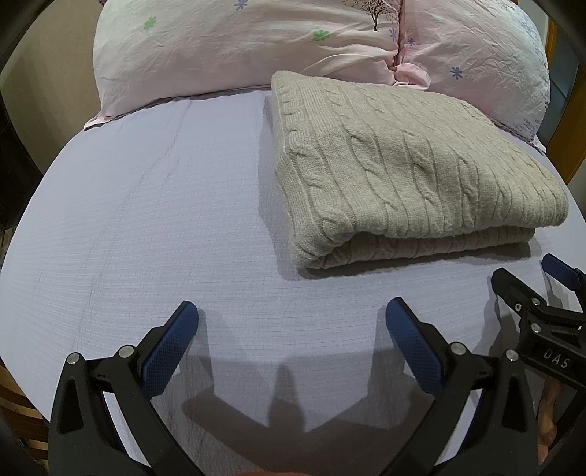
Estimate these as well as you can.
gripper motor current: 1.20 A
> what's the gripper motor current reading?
The gripper motor current is 1.20 A.
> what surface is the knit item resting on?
It's on a bed covered with a pale lavender sheet.
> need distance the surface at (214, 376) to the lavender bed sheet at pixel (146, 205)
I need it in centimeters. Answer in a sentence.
The lavender bed sheet at pixel (146, 205) lies at a distance from the surface at (214, 376) of about 14.2 cm.
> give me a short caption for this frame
Folded beige knit on a bed
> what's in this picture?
A folded beige cable-knit item lies on a bed with a pale lavender sheet and patterned pillows, with black robot gripper fingers in the foreground.
